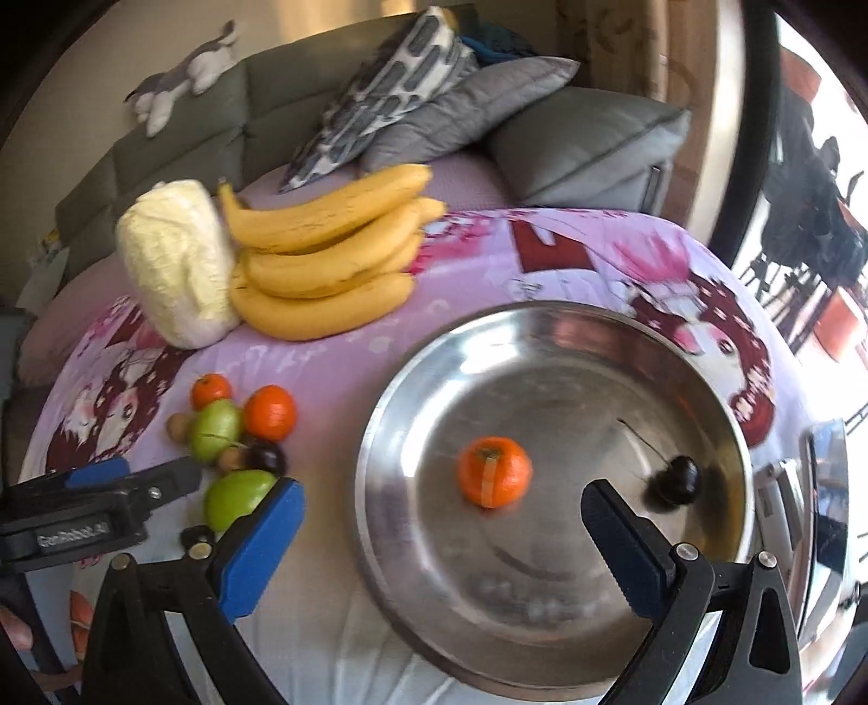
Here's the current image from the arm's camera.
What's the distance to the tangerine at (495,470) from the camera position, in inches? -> 6.2 in
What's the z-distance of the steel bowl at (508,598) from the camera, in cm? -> 14.5 cm
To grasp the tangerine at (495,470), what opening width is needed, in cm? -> 3.8 cm
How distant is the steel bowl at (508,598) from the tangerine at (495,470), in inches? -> 2.8 in
